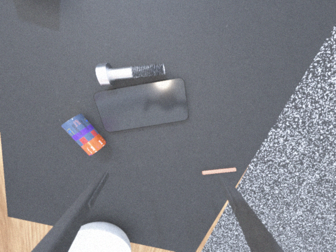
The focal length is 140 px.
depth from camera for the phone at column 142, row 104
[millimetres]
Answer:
approximately 223 millimetres
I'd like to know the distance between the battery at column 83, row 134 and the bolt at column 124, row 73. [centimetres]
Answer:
approximately 11.0 centimetres
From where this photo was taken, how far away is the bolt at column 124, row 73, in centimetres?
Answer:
approximately 19.4 centimetres
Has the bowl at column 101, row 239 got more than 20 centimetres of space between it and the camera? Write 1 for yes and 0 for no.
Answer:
1
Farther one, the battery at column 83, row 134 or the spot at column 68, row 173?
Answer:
the spot at column 68, row 173
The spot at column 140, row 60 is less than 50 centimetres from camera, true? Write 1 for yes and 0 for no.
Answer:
1
